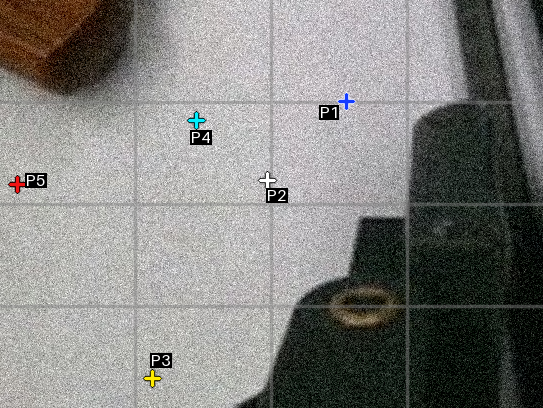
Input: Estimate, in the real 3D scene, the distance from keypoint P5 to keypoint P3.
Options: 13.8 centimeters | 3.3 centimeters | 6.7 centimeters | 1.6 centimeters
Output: 3.3 centimeters
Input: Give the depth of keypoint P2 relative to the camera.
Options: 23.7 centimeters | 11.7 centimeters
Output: 11.7 centimeters
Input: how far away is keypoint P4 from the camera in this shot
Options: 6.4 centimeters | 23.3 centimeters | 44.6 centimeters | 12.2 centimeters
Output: 12.2 centimeters
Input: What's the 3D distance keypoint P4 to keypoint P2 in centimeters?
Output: 1.4 centimeters.
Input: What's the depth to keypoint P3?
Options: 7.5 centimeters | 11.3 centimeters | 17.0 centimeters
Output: 11.3 centimeters
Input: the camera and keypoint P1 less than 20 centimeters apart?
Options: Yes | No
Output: Yes
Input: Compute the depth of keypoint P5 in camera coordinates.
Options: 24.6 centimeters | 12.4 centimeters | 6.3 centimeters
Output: 12.4 centimeters
